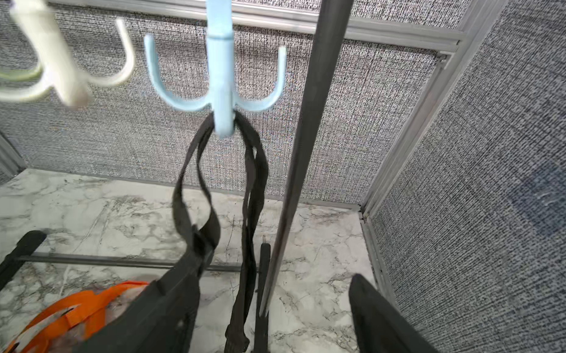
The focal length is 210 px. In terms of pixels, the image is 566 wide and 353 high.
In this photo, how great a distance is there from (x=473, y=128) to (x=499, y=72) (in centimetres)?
8.6

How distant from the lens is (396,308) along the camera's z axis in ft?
1.784

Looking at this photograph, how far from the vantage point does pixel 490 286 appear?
0.339 meters

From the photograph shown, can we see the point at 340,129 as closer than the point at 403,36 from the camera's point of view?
No

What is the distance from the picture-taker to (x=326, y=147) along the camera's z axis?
0.582 m

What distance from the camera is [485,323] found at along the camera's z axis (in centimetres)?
34.0

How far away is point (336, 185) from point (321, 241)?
178 mm

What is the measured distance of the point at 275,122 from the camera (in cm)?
54.6

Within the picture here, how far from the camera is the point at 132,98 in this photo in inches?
20.52

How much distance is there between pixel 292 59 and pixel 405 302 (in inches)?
23.72

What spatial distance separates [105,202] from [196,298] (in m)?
0.719

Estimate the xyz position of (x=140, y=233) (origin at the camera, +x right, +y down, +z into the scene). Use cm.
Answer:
(-39.0, 14.6, 55.1)

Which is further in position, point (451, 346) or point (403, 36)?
point (451, 346)

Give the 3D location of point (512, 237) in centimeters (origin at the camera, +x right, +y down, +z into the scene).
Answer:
(33.5, 8.4, 31.5)

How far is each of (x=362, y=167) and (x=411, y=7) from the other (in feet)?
1.186

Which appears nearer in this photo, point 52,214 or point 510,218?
point 510,218

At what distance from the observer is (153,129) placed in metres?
0.577

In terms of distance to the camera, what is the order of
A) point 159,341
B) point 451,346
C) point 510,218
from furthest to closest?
point 451,346
point 510,218
point 159,341

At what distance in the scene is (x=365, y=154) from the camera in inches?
23.30

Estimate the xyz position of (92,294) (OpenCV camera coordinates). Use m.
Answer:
(-0.408, 0.235, 0.428)

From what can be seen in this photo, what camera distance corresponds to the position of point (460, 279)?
1.272 feet

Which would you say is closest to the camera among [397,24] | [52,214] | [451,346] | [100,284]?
[397,24]

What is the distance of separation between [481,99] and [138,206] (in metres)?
0.850
